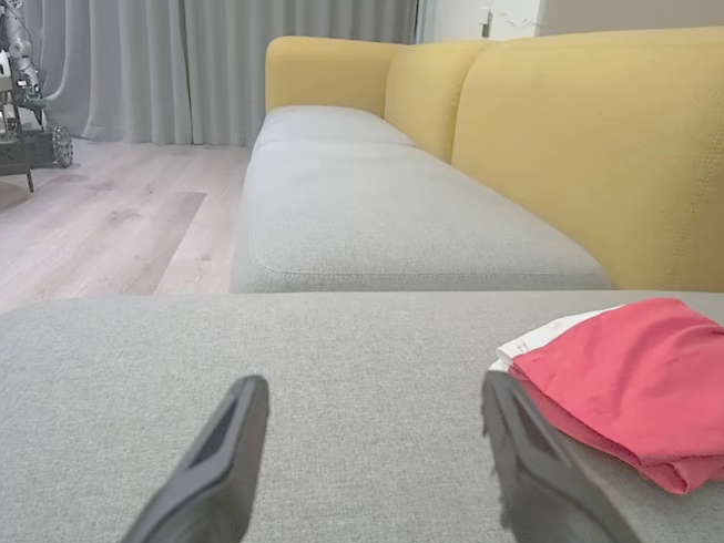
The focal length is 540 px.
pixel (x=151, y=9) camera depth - 143.4in
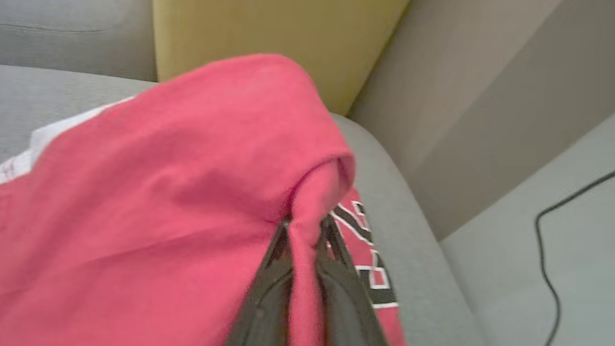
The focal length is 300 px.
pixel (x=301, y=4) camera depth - 13.7in
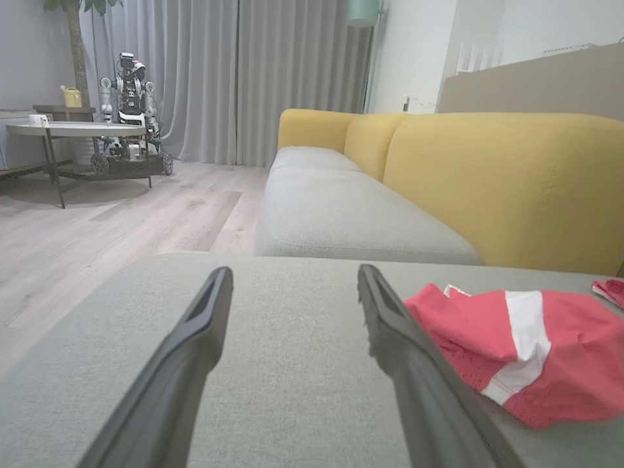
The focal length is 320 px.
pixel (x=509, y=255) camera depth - 31.8in
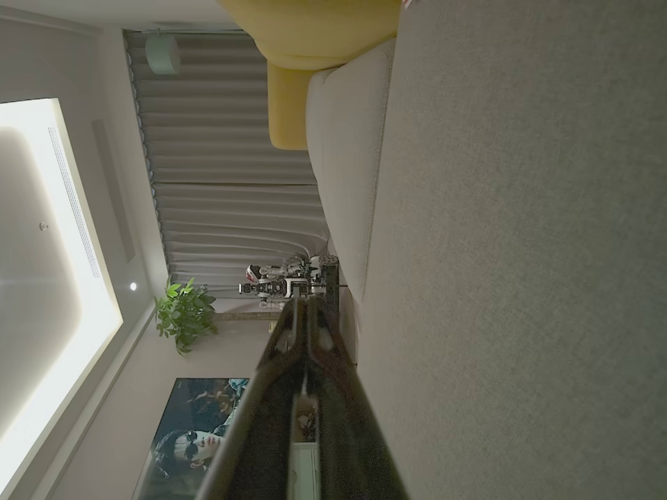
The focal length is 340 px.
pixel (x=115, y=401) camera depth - 115.1in
